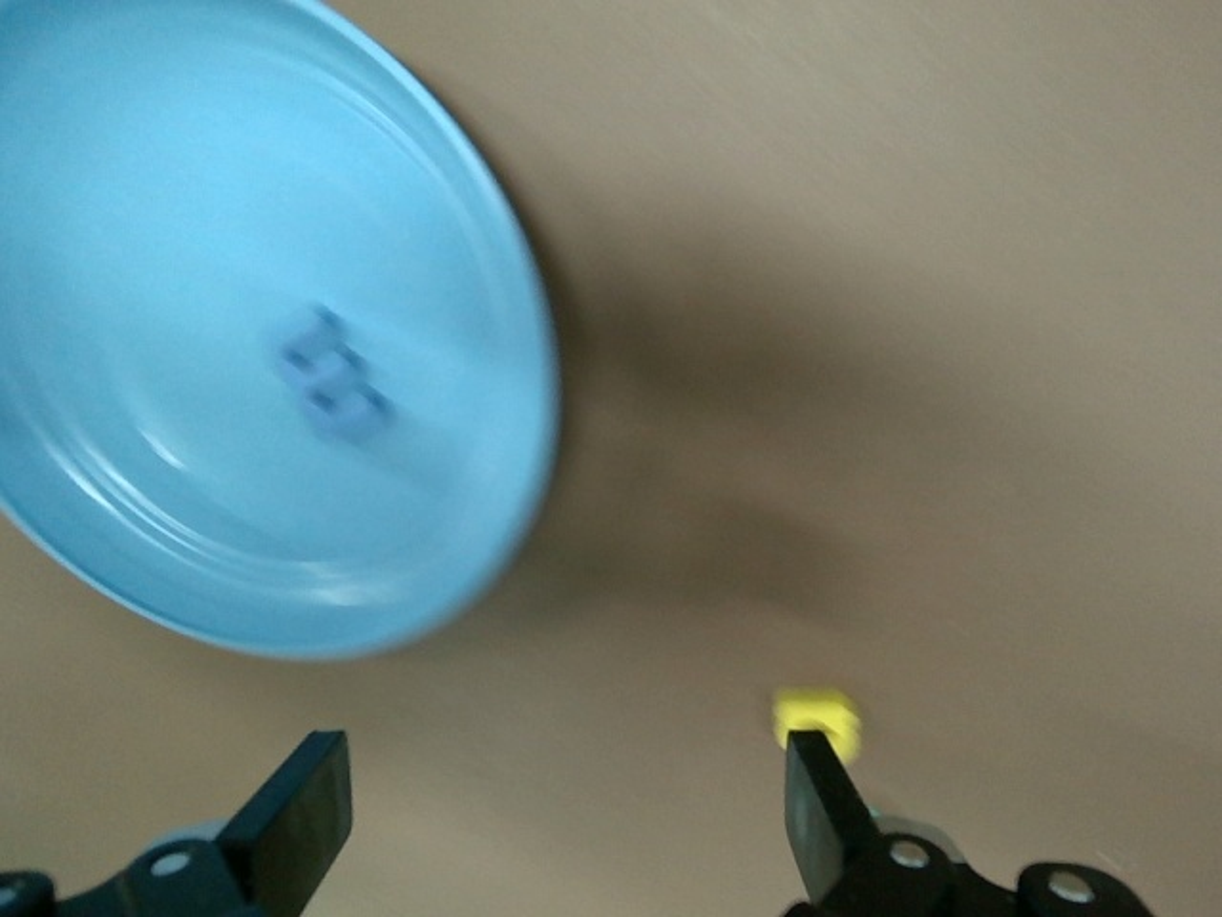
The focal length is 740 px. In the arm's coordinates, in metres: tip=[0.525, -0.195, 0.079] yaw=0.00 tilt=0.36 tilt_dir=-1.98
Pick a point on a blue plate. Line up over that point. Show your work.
Blue plate: pixel (281, 390)
Going straight down, the gripper lands at: (623, 550)
Offset right in the image ~ -0.108 m
Offset up in the image ~ 0.053 m
Image right, in the arm's axes = (cos(yaw), sin(yaw)) = (cos(0.00), sin(0.00)) = (1.000, 0.000)
Image up, in the arm's axes = (-sin(yaw), cos(yaw)) = (0.000, 1.000)
Move = offset right * image right + offset up * image up = -0.108 * (1.000, 0.000) + 0.053 * (0.000, 1.000) = (-0.108, 0.053) m
Goal = tip + move = (0.525, -0.195) + (-0.108, 0.053) = (0.417, -0.142) m
Length of the move = sqrt((-0.108)**2 + 0.053**2) = 0.120 m
Lined up to begin with (within 0.02 m)? 0.120 >= 0.02, so no
